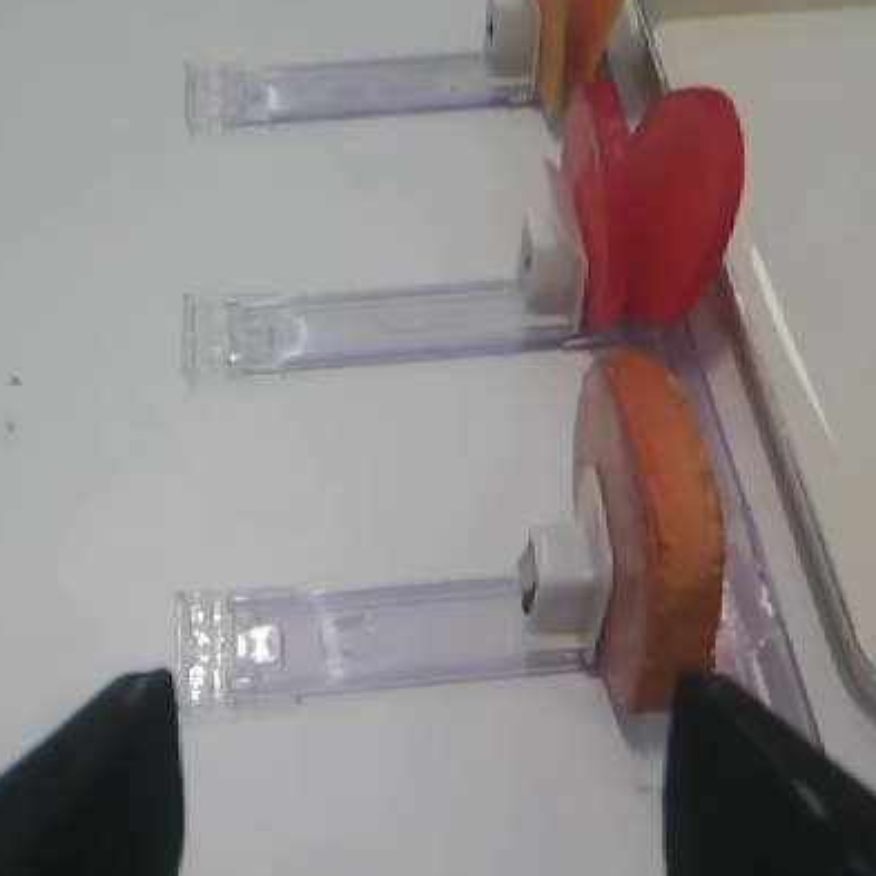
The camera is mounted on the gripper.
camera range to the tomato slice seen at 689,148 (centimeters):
36
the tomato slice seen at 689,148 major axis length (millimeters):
78
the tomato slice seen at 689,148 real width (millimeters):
36
